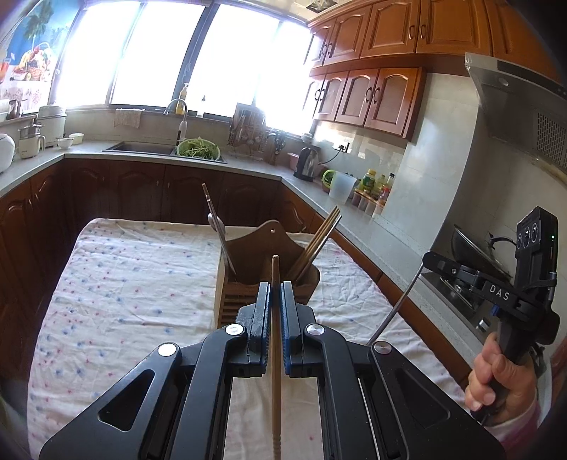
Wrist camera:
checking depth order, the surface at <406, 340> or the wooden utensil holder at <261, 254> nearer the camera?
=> the wooden utensil holder at <261, 254>
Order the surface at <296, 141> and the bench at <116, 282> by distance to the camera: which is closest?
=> the bench at <116, 282>
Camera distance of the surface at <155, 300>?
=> around 342 mm
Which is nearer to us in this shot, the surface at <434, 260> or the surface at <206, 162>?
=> the surface at <434, 260>
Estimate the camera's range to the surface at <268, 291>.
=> around 112 mm
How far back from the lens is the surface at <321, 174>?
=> around 1780 mm
